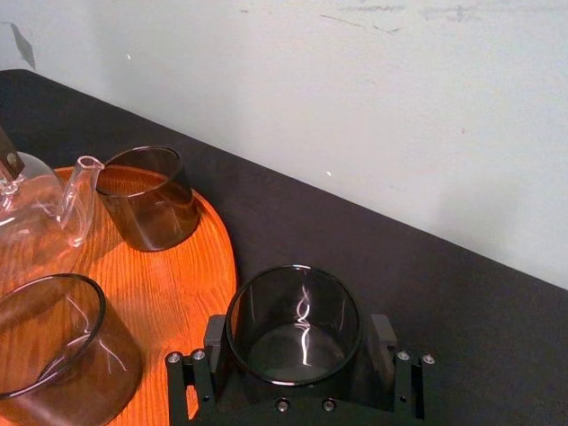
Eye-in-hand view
How far does the camera sit from the point at (396, 307)?
242 millimeters
Distance of the point at (506, 148) from the lens?
230 millimeters
quick q: the point at (451, 359) farther from cam than the point at (471, 194)?
no
What's the camera's distance to the point at (370, 292)?
254 millimeters
Am I right that the point at (376, 245) is closer to the camera than the point at (232, 181), or not?
yes
Distance, the point at (506, 148) to the point at (232, 181)?
246 millimeters
